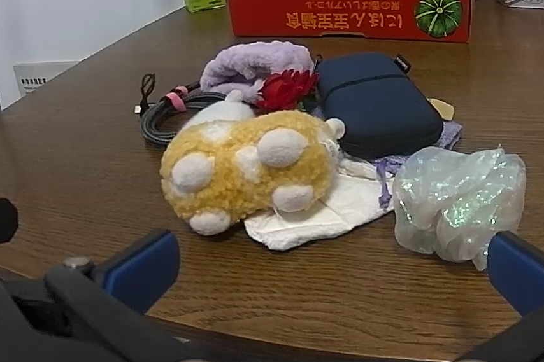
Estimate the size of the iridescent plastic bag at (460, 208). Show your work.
True span ≈ 6.2 cm
Endpoints: (394, 206), (522, 210)
Span in pixels = sqrt((522 - 394)^2 + (210 - 206)^2) = 128 px
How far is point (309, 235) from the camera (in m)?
0.250
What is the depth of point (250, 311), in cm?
21.4
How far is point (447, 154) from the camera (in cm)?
23.1
